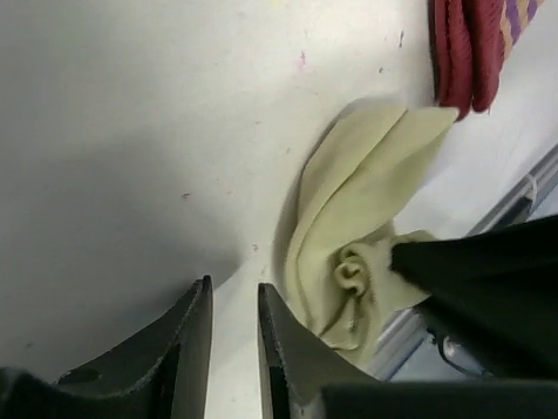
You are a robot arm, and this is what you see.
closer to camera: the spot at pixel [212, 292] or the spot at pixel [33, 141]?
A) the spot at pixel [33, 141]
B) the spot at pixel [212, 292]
A
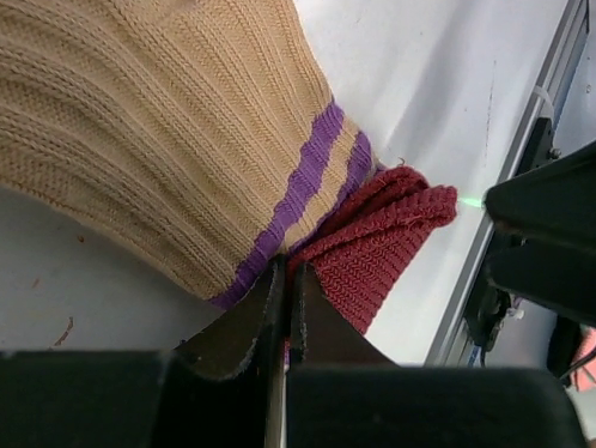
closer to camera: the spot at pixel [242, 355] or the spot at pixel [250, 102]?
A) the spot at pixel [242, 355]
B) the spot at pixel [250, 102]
A
